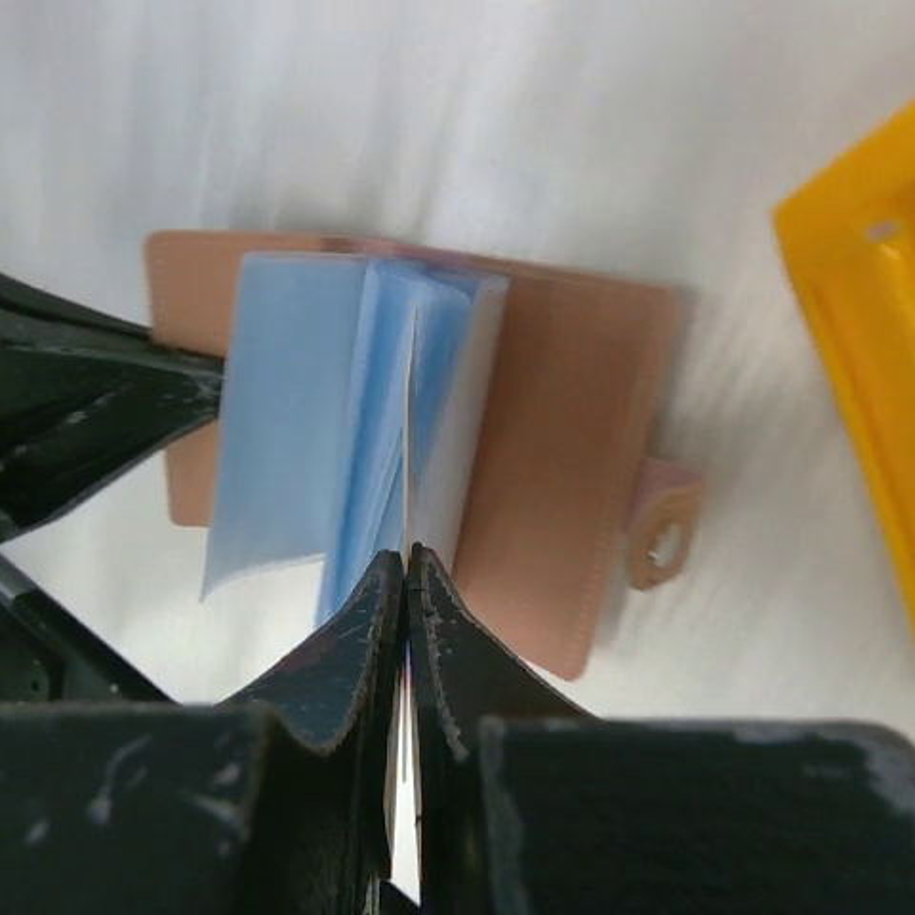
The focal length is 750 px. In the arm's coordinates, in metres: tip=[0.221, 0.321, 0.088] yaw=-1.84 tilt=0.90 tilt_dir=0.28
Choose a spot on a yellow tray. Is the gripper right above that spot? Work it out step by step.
Yellow tray: pixel (908, 239)
Going straight down, the gripper lands at: (531, 515)
Offset right in the image ≈ 0.080 m
Offset up in the image ≈ 0.061 m
Image right, in the arm's axes = (cos(yaw), sin(yaw)) = (cos(-1.84), sin(-1.84)) = (-0.266, -0.964)
Image up, in the arm's axes = (-sin(yaw), cos(yaw)) = (0.964, -0.266)
Move = offset right * image right + offset up * image up = 0.080 * (-0.266, -0.964) + 0.061 * (0.964, -0.266) = (0.038, -0.093) m
Target = tip + move = (0.221, 0.321) + (0.038, -0.093) = (0.259, 0.228) m
Length of the move = sqrt(0.038^2 + (-0.093)^2) = 0.100 m
Lined up (within 0.02 m)? 0.100 >= 0.02, so no
